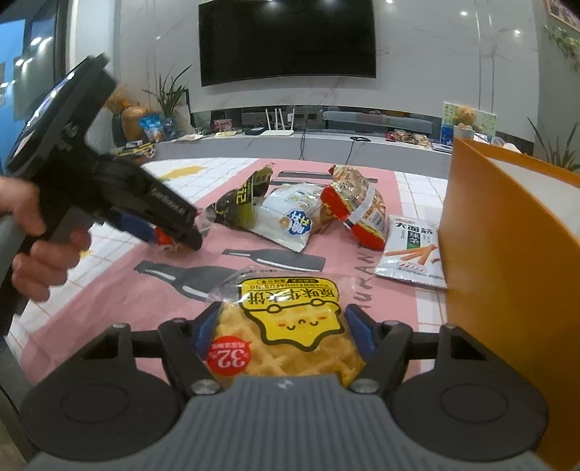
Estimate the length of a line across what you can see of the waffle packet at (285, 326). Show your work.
Actual size: about 5.5 cm
Opposite edges: (215, 327), (347, 326)
Size in the image = sqrt((347 - 215)^2 + (327 - 326)^2) = 132 px
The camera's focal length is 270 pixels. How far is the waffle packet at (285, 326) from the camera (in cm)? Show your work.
Distance = focal length * actual size / size in the image = 270 * 5.5 / 132 = 11.2 cm
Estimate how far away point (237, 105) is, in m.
1.720
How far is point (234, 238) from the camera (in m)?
0.279
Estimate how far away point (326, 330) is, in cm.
10.5
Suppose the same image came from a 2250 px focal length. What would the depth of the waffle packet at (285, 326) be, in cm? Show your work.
Distance = focal length * actual size / size in the image = 2250 * 5.5 / 132 = 93.8 cm
